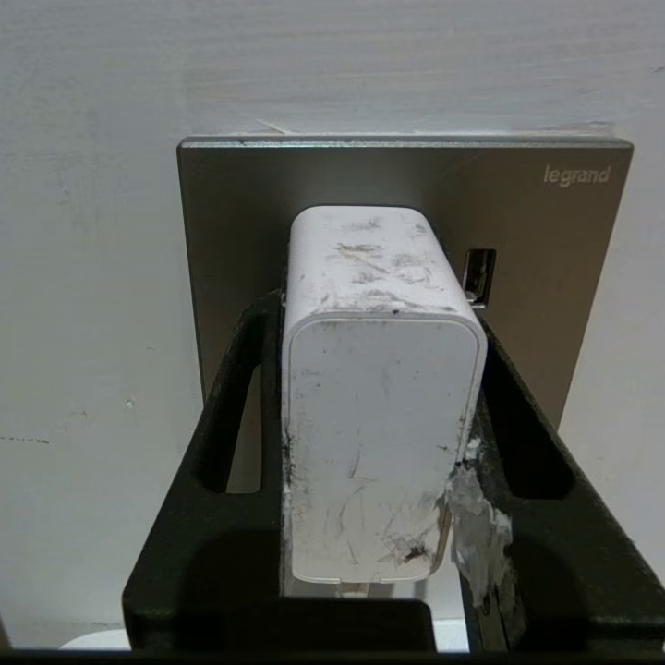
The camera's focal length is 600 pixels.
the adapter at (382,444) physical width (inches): 1.2
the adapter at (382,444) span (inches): 2.8
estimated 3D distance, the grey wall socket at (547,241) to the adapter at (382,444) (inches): 2.3
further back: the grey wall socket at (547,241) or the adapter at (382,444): grey wall socket
